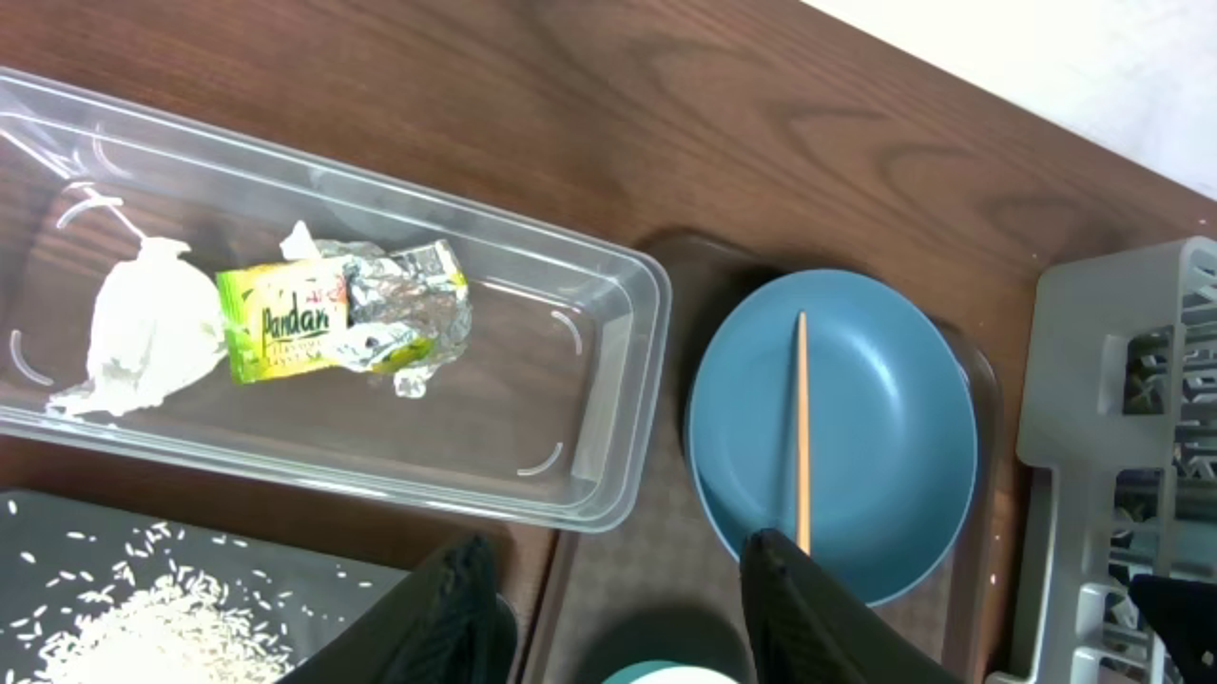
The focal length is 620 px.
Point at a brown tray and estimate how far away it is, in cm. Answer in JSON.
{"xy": [639, 605], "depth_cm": 36.7}
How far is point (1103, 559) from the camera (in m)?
0.389
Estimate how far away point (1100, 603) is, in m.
0.385
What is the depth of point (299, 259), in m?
0.301
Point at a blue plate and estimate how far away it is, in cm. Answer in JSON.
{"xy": [894, 424], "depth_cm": 42.3}
